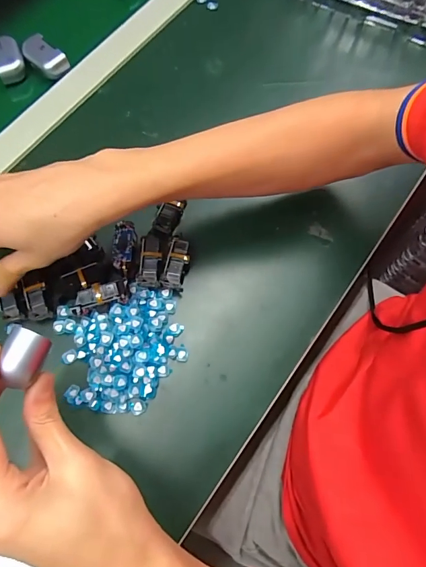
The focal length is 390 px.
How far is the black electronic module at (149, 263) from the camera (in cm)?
35.8
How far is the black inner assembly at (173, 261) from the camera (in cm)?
35.9
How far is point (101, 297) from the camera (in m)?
0.338
